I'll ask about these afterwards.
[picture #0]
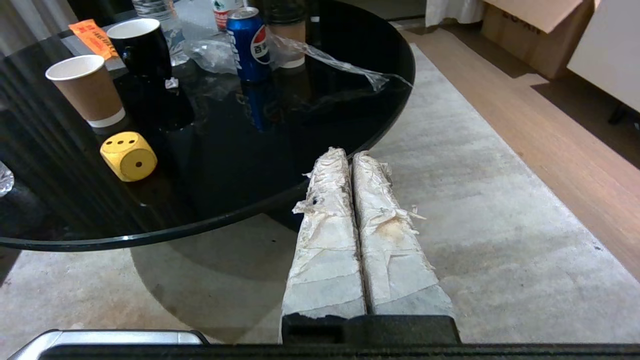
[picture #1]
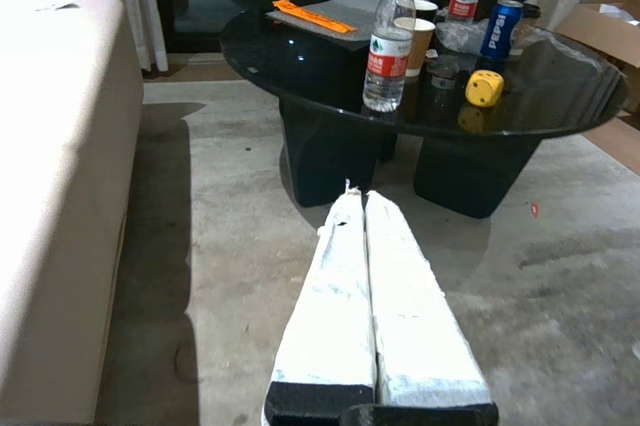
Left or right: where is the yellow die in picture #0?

left

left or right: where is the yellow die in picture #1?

right

